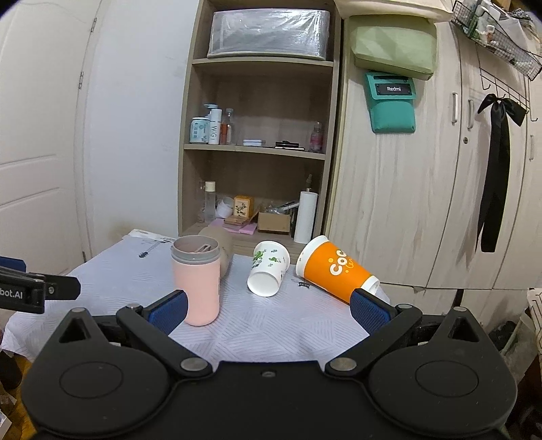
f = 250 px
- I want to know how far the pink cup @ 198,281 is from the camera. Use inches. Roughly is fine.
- Maybe 11 inches.
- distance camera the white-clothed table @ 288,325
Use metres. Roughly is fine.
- I'd say 0.34 metres.
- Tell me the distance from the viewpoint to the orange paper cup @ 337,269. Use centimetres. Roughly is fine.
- Roughly 40 centimetres.
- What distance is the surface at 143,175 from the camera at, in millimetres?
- 1153 millimetres from the camera.
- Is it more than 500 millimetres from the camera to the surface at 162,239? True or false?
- True
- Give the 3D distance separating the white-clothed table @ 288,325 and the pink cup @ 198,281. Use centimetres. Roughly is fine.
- ~15 centimetres
